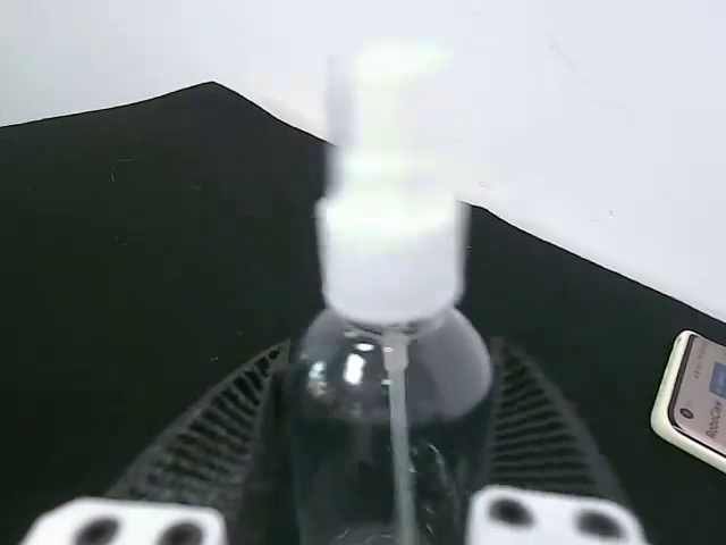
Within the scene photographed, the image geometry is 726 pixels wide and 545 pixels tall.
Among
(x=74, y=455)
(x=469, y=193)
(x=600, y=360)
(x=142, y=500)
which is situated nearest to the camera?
(x=142, y=500)

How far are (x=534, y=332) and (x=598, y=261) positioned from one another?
0.360 feet

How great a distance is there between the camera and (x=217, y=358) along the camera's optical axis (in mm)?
208

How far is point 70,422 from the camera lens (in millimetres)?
178

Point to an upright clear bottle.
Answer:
[391,379]

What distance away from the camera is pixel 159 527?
0.07 metres

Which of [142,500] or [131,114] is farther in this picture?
[131,114]

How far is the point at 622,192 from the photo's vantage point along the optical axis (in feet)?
1.04

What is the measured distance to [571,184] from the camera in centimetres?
33.5

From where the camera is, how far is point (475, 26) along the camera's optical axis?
335 mm

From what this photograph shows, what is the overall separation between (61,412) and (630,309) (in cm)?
26.9

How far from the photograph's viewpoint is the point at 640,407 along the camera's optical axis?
22.0 cm

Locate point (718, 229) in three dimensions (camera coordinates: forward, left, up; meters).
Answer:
(0.292, -0.205, 0.021)

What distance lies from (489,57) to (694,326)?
202 mm

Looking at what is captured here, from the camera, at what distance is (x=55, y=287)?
8.99 inches

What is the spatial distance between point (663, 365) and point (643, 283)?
0.09 meters

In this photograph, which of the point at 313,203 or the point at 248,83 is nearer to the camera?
the point at 313,203

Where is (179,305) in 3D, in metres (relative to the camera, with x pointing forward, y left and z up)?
(0.230, 0.079, -0.018)
